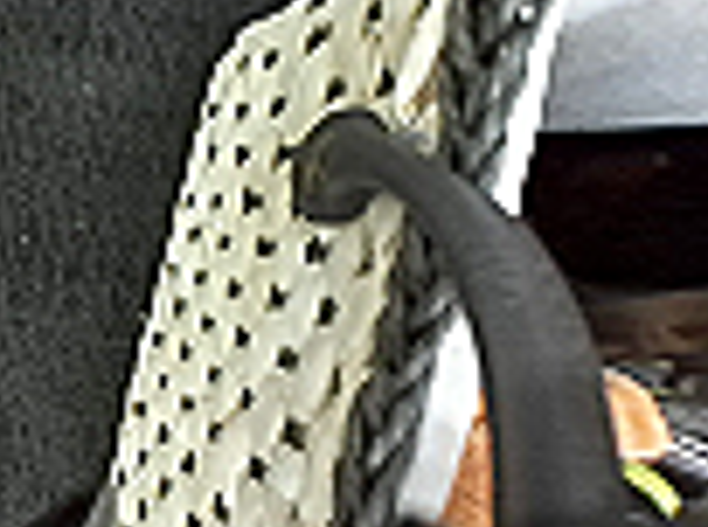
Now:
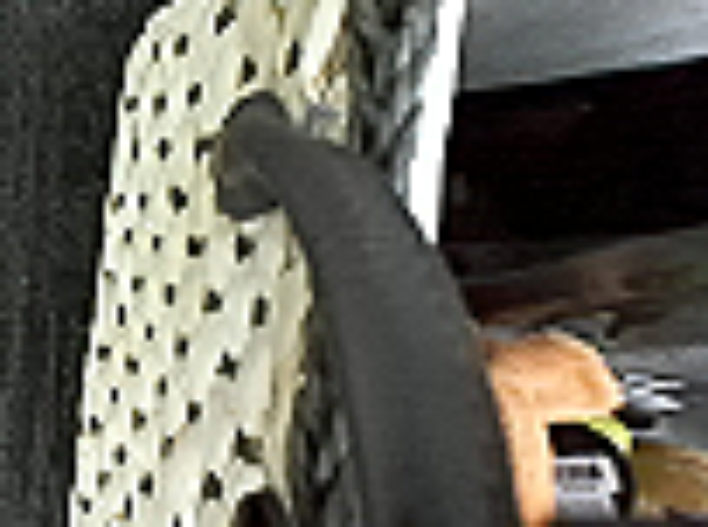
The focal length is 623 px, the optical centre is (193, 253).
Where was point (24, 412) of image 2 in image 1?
out of view
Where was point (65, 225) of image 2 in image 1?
hidden
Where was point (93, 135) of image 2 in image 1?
hidden
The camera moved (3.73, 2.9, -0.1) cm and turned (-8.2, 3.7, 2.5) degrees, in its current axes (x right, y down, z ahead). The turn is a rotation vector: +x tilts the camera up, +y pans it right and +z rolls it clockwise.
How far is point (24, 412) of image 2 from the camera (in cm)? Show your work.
Same point in image 1: out of view, so can't triangulate
Depth by eye ≈ 29.3 cm
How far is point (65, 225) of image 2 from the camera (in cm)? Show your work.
Same point in image 1: hidden, so can't triangulate
Depth by eye ≈ 28.6 cm
